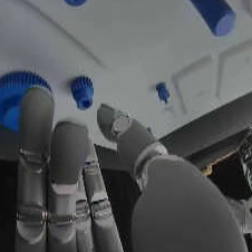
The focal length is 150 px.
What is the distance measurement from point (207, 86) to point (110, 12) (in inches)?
6.66

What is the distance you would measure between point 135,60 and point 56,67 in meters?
0.069

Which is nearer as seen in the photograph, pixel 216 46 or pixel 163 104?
pixel 216 46

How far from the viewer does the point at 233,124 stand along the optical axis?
44.0cm

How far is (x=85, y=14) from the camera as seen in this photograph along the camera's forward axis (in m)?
0.090

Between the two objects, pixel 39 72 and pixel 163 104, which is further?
pixel 163 104

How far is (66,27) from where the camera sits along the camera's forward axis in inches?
3.64

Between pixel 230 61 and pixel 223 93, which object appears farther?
pixel 223 93

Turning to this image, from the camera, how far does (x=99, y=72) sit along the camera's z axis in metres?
0.138

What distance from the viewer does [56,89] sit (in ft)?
0.440

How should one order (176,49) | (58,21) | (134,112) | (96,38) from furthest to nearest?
1. (134,112)
2. (176,49)
3. (96,38)
4. (58,21)

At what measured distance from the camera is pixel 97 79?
14.4cm

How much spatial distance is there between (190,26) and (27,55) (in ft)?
0.423

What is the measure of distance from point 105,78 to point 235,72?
185 millimetres

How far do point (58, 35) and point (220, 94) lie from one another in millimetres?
245

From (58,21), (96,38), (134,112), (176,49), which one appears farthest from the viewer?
(134,112)

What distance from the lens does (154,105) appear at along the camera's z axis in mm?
214

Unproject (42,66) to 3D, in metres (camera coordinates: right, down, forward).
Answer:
(-0.066, -0.042, 0.109)

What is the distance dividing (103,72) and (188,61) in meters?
0.091

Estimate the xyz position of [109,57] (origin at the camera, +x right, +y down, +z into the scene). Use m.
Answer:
(-0.014, -0.048, 0.127)

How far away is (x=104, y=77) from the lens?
0.145 metres

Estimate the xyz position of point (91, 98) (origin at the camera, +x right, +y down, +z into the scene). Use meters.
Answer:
(-0.031, -0.021, 0.137)

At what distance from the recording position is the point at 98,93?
0.160 metres
